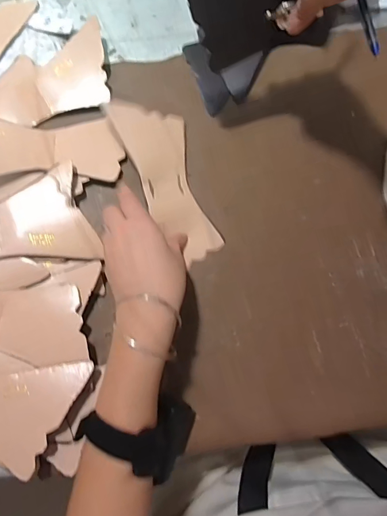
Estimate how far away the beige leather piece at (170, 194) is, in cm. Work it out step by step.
Edges: (115, 100), (188, 267)
Actual size: about 21.0 cm
Size in pixels = sqrt((188 - 115)^2 + (267 - 100)^2) = 182 px
Focal length: about 390 px
Depth = focal length * actual size / size in pixels = 390 * 21.0 / 182 = 45.0 cm
